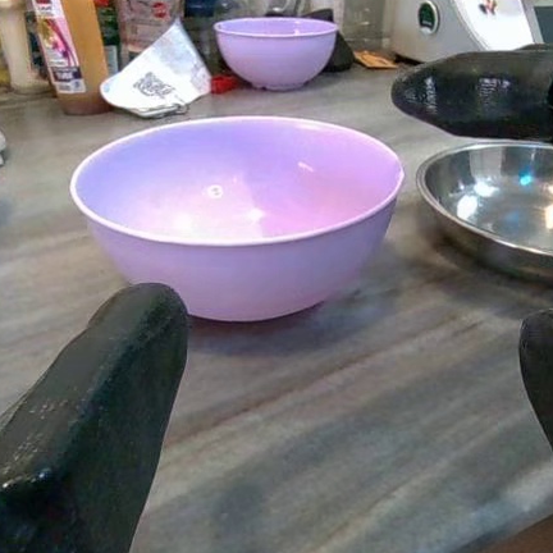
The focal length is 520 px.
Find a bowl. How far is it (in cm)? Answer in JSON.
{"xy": [252, 214], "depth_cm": 28.7}
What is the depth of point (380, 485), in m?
0.17
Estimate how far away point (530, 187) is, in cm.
32.0
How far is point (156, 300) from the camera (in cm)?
8.8
